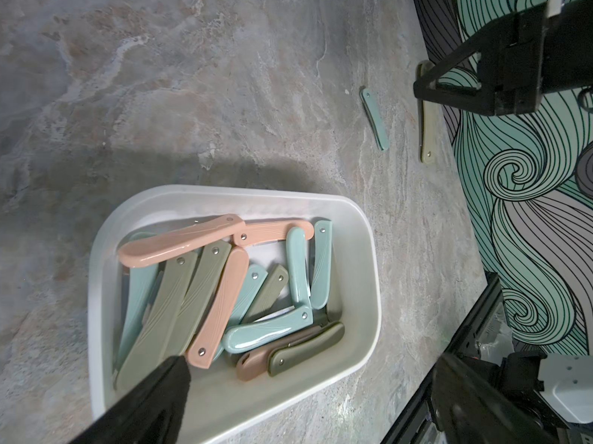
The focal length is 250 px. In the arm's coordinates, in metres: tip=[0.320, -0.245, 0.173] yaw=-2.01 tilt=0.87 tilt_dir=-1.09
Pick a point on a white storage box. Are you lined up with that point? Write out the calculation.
White storage box: at (227, 404)
Where the gripper would land if lowered straight down: (207, 316)
Error right in the image ~ 0.014 m
Error up in the image ~ -0.060 m
Image right, in the arm's axes = (cos(yaw), sin(yaw)) = (cos(-2.01), sin(-2.01)) = (-0.425, -0.905)
Image up, in the arm's axes = (-sin(yaw), cos(yaw)) = (0.905, -0.425)
Move = error right * image right + error up * image up = 0.014 * (-0.425, -0.905) + (-0.060) * (0.905, -0.425) = (-0.060, 0.013) m
Target = tip + move = (0.320, -0.245) + (-0.060, 0.013) = (0.260, -0.232) m
Length of the move = sqrt((-0.060)**2 + 0.013**2) = 0.061 m
Lined up (within 0.02 m)? 0.061 >= 0.02, so no
